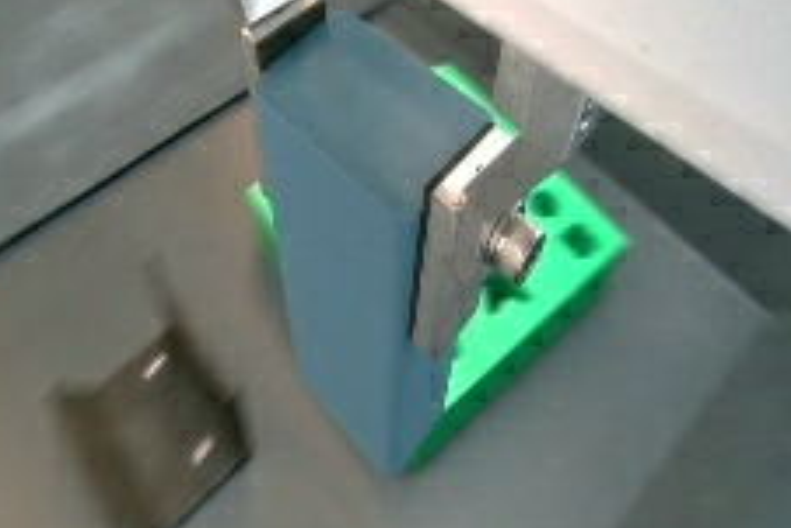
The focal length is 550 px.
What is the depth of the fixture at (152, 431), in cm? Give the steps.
Physical size ≈ 12.0 cm
Edge pixels: (118, 371), (198, 510)
Size in pixels = √((198 − 118)² + (510 − 371)²) = 160 px
Depth = focal length × physical size ÷ size in pixels = 550 × 12.0 ÷ 160 = 41.2 cm
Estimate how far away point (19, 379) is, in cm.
46.4
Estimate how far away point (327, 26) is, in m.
0.137
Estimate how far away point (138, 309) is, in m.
0.494
